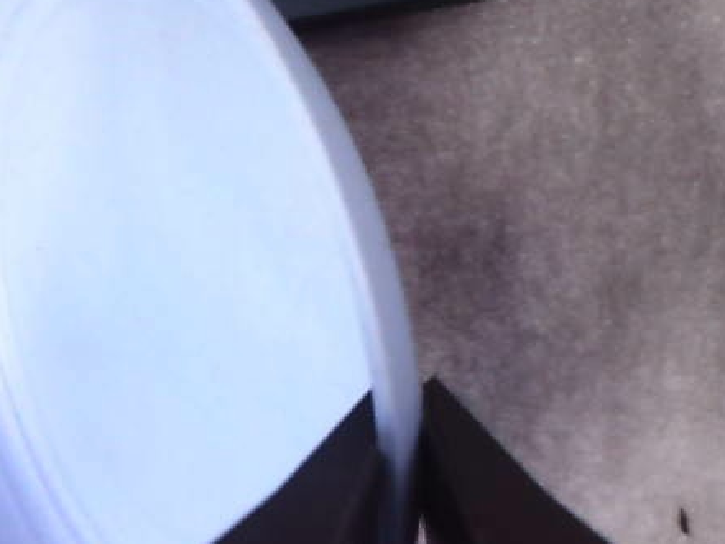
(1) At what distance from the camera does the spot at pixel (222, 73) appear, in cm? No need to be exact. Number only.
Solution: 13
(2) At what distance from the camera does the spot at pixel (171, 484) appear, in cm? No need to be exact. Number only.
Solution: 19
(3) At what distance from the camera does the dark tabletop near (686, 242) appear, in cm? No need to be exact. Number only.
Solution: 17
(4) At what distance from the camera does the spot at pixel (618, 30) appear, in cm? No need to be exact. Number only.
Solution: 18
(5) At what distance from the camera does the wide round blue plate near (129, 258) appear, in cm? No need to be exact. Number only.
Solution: 18
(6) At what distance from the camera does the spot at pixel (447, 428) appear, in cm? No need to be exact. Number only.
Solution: 10
